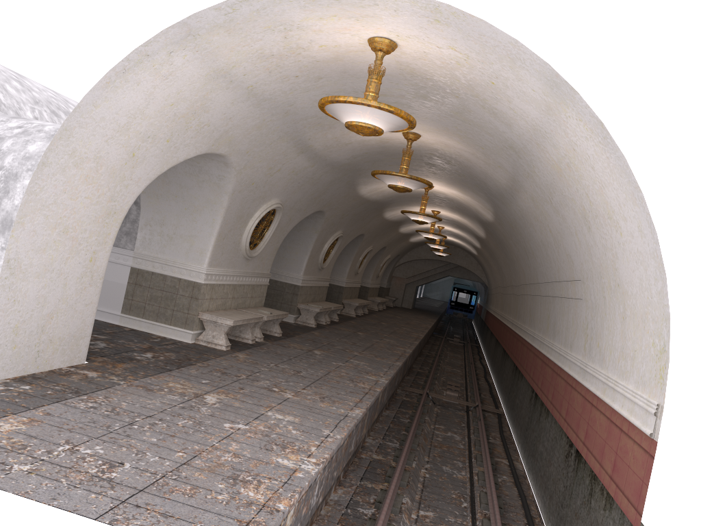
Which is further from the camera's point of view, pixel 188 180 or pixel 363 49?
pixel 188 180

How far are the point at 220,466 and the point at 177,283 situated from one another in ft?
17.9

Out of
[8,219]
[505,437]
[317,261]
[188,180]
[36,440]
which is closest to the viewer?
[36,440]

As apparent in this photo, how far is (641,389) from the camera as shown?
4.97 metres

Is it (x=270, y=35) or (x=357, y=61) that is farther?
(x=357, y=61)

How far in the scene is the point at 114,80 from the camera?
5.48m

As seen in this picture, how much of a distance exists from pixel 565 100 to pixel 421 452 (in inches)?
274

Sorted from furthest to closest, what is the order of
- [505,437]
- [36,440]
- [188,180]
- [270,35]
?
[505,437]
[188,180]
[270,35]
[36,440]

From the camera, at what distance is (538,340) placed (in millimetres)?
11327

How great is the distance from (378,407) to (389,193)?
7.46 m

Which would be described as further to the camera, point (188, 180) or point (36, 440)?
point (188, 180)

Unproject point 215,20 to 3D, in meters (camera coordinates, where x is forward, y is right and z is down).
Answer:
(5.41, -1.20, -2.16)

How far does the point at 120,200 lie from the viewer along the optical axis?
6827 millimetres

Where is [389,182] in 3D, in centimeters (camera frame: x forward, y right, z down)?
(954, 62, -126)

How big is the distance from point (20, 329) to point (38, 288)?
1.39 feet

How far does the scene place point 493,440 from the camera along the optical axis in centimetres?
1200

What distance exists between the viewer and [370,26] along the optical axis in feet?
18.9

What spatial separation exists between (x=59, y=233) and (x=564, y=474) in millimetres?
6437

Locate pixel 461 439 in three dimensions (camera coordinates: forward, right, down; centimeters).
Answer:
(1199, 218, 348)

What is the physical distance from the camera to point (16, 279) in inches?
223

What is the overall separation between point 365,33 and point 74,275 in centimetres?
394

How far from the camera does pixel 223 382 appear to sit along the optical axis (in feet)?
24.7

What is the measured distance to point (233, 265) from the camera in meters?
10.8
